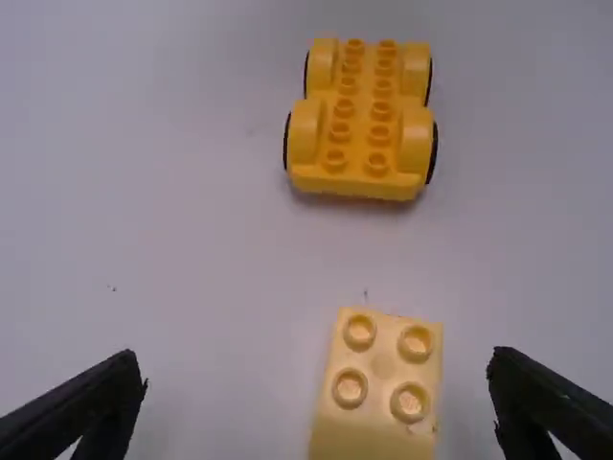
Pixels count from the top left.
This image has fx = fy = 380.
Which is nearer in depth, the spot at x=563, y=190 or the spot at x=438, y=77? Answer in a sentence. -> Between the spot at x=563, y=190 and the spot at x=438, y=77, the one more in the foreground is the spot at x=563, y=190.
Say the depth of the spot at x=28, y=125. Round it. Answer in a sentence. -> Relative to the camera, the spot at x=28, y=125 sits at a depth of 0.20 metres.
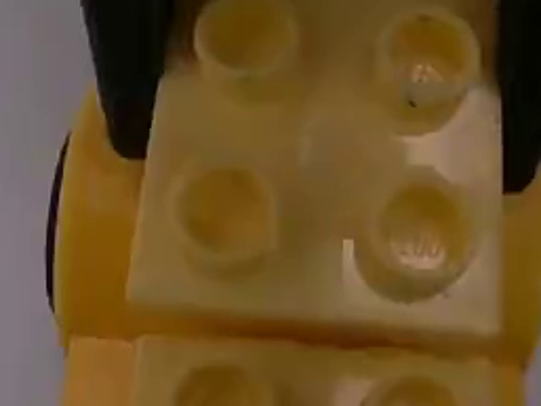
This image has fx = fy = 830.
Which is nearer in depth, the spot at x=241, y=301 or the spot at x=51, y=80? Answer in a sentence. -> Between the spot at x=241, y=301 and the spot at x=51, y=80, the one more in the foreground is the spot at x=241, y=301.
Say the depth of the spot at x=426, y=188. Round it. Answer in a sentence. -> Relative to the camera, the spot at x=426, y=188 sits at a depth of 0.07 metres.
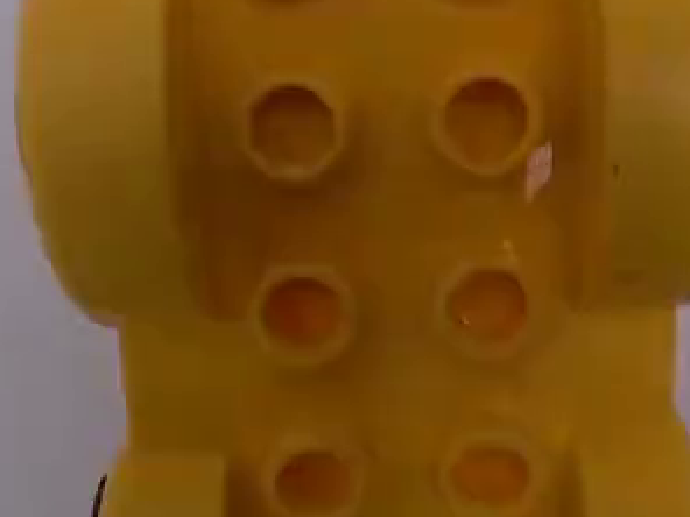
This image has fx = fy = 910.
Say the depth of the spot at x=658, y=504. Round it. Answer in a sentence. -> Relative to the camera, the spot at x=658, y=504 sits at a depth of 0.08 metres.
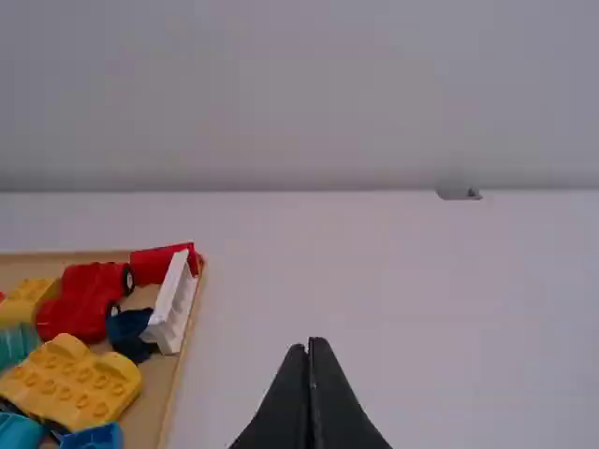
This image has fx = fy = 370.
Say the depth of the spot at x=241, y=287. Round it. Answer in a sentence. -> Relative to the camera, the spot at x=241, y=287 sits at a depth of 0.39 metres.
